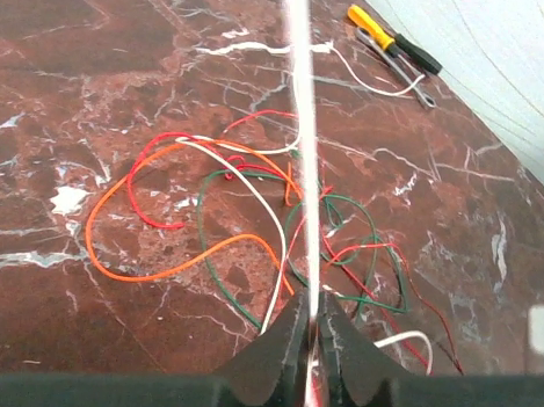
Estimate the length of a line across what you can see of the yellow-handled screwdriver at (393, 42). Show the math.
Real span ≈ 13.8 cm
Endpoints: (348, 13), (439, 73)
Span in the image = √((439 - 348)² + (73 - 13)²) = 109 px
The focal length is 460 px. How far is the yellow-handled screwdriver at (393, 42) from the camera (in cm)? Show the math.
Distance from the camera = focal length · real span / span in the image = 460 · 13.8 / 109 = 58.2 cm
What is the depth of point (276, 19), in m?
0.468
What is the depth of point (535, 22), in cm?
57.7
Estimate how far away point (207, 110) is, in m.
0.331
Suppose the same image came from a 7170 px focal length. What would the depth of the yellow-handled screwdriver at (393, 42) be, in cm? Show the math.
Distance from the camera = focal length · real span / span in the image = 7170 · 13.8 / 109 = 907.8 cm
